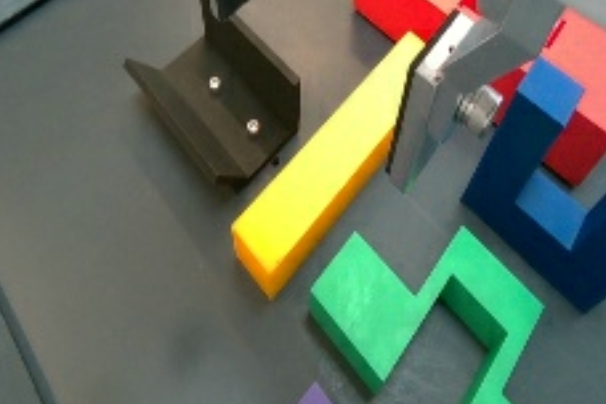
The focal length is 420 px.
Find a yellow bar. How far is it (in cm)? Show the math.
Location: (301, 205)
Endpoints: (312, 141), (363, 183)
Span in pixels = √((363 - 312)² + (183 - 141)²) = 66 px
Real span ≈ 4.7 cm
Distance from the camera = focal length · real span / span in pixels = 420 · 4.7 / 66 = 29.9 cm
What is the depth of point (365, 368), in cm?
25.4
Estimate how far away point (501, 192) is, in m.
0.291
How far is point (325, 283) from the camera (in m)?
0.266
